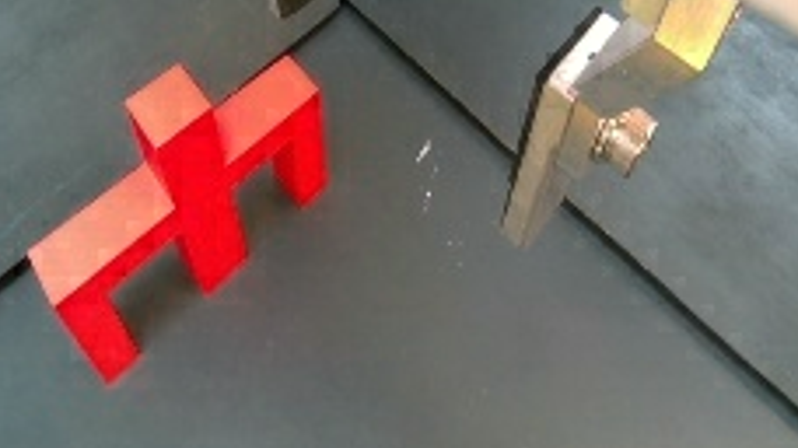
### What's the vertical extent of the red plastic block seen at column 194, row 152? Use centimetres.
10.0 centimetres.

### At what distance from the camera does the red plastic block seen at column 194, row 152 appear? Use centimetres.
26.3 centimetres.

